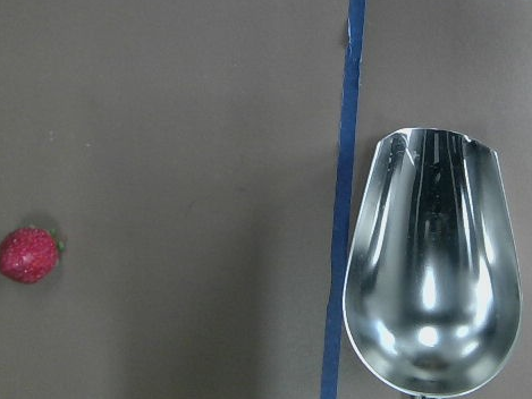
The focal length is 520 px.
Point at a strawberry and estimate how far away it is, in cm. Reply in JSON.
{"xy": [28, 255], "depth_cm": 29.6}
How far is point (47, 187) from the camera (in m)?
0.320
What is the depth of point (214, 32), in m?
0.322
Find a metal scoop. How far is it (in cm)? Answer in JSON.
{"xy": [433, 269], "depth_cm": 30.3}
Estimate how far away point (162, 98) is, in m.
0.322
